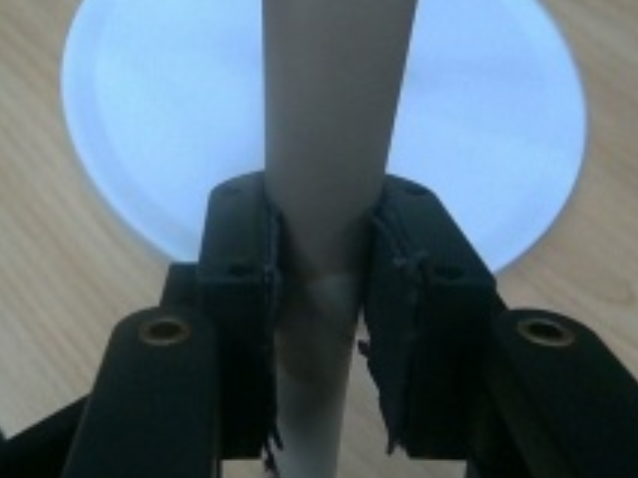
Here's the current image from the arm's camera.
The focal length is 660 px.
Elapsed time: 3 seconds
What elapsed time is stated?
The stated elapsed time is 3 seconds.
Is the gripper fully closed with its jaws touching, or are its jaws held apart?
The jaws are held apart, as they are closed around an object between them.
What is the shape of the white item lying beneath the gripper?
It is round.
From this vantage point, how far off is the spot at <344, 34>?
~70 mm
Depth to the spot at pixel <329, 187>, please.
~84 mm
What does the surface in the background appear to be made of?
It appears to be light-coloured wood with a visible grain.
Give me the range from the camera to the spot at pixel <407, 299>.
~79 mm
